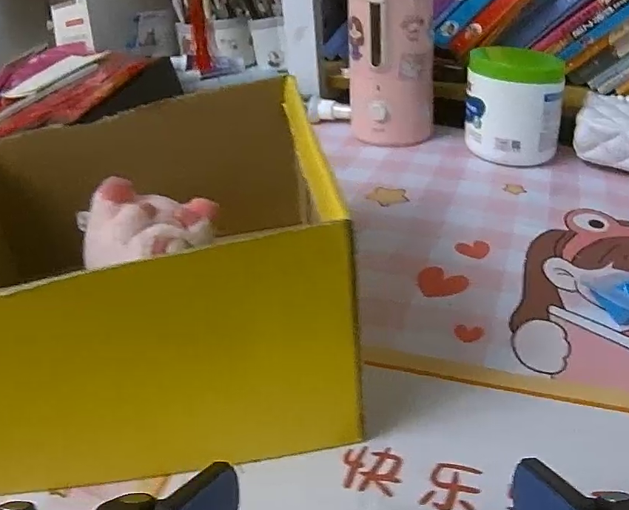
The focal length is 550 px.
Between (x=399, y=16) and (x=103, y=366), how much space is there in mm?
406

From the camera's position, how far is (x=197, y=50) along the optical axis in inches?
25.95

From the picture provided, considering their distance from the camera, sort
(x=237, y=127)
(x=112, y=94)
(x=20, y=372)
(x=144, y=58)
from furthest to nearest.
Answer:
(x=144, y=58), (x=112, y=94), (x=237, y=127), (x=20, y=372)

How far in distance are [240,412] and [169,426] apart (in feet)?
0.103

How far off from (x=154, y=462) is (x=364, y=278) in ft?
0.591

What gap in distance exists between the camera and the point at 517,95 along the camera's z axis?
1.456 ft

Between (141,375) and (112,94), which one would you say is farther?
(112,94)

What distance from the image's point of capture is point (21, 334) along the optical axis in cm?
18.3

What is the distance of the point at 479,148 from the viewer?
493 millimetres

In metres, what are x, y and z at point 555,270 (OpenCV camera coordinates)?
(0.161, 0.007, 0.347)

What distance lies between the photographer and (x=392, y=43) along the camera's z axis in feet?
1.580

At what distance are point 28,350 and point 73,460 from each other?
67 mm

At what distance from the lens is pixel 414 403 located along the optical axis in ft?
0.860

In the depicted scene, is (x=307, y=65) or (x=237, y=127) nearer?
(x=237, y=127)

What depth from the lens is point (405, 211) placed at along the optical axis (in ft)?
1.390

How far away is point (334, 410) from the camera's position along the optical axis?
9.02 inches

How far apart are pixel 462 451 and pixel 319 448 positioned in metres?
0.066

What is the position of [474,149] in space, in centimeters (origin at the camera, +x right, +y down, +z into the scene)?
(14.7, -10.2, 49.9)

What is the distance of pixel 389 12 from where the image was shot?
466 millimetres

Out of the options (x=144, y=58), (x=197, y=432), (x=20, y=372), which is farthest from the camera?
(x=144, y=58)

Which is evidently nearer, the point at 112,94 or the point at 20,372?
the point at 20,372

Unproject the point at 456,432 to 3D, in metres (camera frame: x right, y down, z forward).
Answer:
(0.066, 0.083, 0.244)

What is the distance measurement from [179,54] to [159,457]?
82.8cm
